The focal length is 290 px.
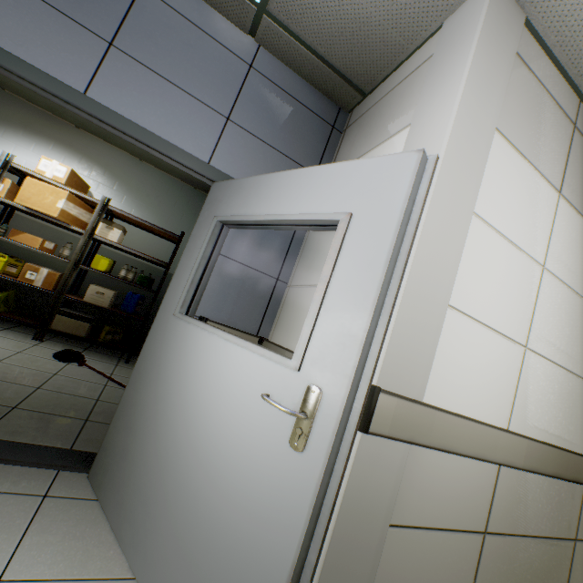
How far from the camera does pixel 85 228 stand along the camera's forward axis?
4.65 meters

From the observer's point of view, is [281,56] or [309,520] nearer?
[309,520]

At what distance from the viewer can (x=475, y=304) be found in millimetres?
1479

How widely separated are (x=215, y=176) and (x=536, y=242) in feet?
6.92

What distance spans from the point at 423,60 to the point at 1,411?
381 centimetres

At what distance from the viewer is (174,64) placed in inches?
80.5

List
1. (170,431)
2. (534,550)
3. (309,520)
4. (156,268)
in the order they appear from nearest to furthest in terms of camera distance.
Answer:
(309,520)
(170,431)
(534,550)
(156,268)

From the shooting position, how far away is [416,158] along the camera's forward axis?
3.66ft

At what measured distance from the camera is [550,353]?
5.82 feet

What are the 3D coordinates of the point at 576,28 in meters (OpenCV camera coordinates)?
(1.54, -1.42, 1.58)

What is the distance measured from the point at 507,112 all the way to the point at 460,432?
169cm

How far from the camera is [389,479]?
1200 mm

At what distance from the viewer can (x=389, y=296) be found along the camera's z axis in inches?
41.7

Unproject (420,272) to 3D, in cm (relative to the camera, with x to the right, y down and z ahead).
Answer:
(56, -8, 127)

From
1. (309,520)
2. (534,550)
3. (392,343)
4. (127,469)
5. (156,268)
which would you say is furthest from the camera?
(156,268)

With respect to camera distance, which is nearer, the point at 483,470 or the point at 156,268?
the point at 483,470

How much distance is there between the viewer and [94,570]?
4.12 feet

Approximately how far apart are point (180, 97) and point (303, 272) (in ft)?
4.99

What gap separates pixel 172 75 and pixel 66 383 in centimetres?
307

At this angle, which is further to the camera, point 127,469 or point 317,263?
point 317,263

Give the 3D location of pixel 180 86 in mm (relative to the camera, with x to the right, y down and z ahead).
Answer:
(-783, -1447, 2062)

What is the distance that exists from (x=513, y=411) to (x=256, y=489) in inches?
57.9

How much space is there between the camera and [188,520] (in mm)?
1187
